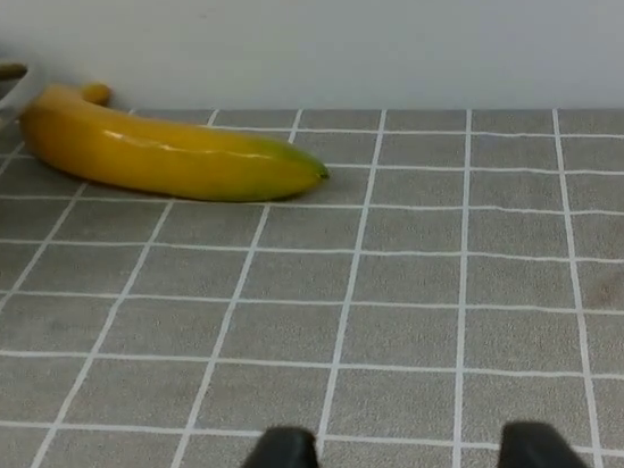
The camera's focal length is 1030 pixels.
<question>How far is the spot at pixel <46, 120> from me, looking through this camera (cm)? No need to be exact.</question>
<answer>Estimated at 53 cm.</answer>
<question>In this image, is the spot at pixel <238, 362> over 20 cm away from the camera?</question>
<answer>yes</answer>
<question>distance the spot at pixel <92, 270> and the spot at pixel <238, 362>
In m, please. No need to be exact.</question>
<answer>They're about 0.10 m apart.</answer>
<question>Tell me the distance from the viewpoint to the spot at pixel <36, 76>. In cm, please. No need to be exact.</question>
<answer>45 cm from the camera.</answer>
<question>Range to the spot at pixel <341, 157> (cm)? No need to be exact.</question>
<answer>About 55 cm from the camera.</answer>
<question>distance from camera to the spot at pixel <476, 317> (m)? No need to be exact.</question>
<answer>The spot at pixel <476, 317> sits about 0.42 m away.</answer>
